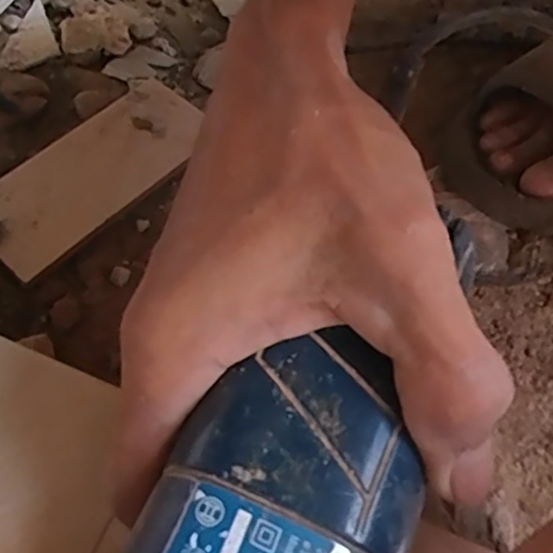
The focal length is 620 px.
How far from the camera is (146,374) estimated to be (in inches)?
6.18

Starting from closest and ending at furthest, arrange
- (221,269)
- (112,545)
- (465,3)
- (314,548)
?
(314,548) → (221,269) → (112,545) → (465,3)

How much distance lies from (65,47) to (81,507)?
0.373 metres

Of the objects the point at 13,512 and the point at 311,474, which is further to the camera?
the point at 13,512

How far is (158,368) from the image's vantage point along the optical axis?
155mm

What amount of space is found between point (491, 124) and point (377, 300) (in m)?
0.338

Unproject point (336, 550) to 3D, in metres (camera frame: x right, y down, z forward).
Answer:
(0.012, 0.058, 0.137)

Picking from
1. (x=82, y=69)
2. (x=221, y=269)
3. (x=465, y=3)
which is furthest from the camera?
(x=465, y=3)

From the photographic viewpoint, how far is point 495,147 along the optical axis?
430 mm

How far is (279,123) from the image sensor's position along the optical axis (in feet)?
0.548

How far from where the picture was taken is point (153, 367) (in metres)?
0.156

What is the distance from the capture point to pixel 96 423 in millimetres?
226

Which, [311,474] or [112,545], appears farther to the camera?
[112,545]

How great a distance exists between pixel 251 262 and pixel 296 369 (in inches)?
1.13

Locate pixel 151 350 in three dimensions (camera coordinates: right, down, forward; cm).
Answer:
(-3.2, 1.9, 15.5)

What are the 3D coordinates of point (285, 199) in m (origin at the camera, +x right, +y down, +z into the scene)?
(0.002, -0.020, 0.159)

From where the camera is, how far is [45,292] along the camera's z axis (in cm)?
35.8

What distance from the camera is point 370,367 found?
16.0 centimetres

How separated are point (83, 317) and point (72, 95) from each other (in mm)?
186

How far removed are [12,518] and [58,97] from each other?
32.1cm

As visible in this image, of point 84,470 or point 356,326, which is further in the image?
point 84,470

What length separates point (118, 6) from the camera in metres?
0.533

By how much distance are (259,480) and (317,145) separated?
8.3 centimetres
